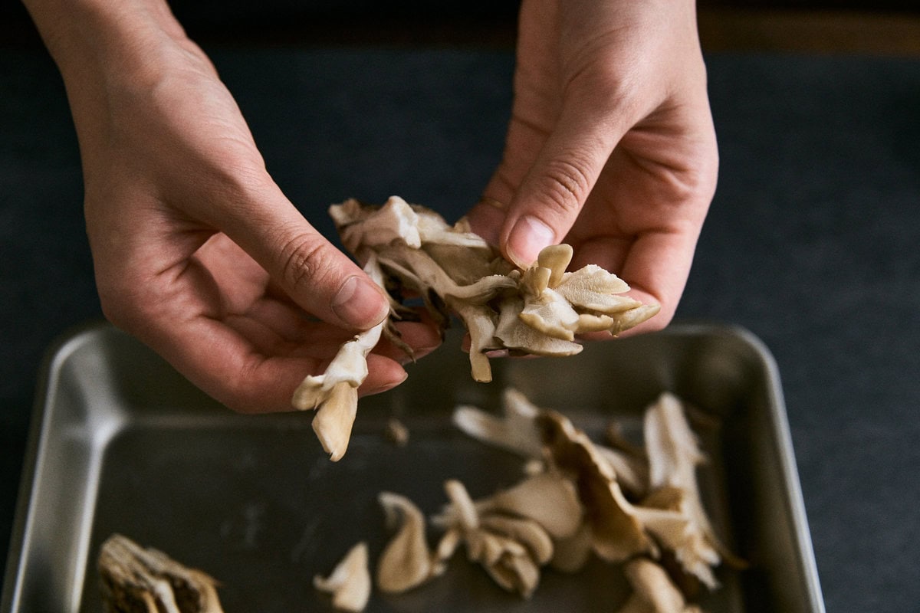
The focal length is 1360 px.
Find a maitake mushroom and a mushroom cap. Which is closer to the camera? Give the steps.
Maitake mushroom: at (463, 296), depth ≈ 40.0 cm
Mushroom cap: at (595, 490), depth ≈ 47.1 cm
Depths: 40.0 < 47.1
Answer: maitake mushroom
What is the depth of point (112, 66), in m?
0.430
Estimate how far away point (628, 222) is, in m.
0.488
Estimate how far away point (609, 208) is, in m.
0.497
